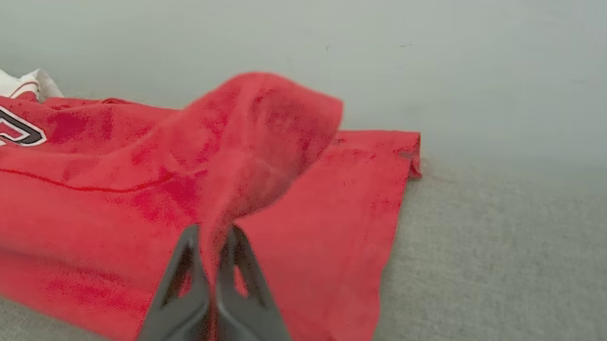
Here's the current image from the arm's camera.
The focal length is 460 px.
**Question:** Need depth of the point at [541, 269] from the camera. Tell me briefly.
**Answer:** Approximately 0.241m.

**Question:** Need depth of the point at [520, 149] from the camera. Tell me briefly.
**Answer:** Approximately 0.470m.

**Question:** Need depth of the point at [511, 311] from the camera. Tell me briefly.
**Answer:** Approximately 0.219m.

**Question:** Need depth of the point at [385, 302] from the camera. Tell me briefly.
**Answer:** Approximately 0.216m.

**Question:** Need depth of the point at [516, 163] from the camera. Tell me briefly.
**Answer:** Approximately 0.480m.

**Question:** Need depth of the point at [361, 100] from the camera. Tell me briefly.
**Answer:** Approximately 0.489m.

